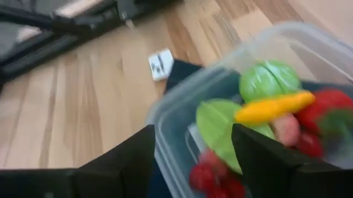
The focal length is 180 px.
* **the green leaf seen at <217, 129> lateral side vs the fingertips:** right
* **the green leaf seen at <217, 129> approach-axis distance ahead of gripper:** 1.5 inches
